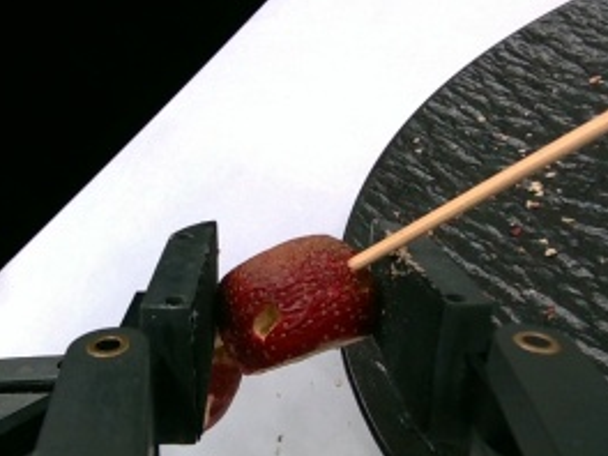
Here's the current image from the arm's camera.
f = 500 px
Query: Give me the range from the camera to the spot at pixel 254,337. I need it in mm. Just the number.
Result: 89
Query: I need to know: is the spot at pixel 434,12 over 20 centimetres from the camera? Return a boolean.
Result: true
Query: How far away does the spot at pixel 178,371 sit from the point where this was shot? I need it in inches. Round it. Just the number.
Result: 3
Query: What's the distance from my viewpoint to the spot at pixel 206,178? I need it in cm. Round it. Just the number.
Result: 32
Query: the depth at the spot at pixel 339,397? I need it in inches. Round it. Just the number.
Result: 7
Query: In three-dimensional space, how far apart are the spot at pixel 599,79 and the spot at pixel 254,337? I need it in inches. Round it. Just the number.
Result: 6
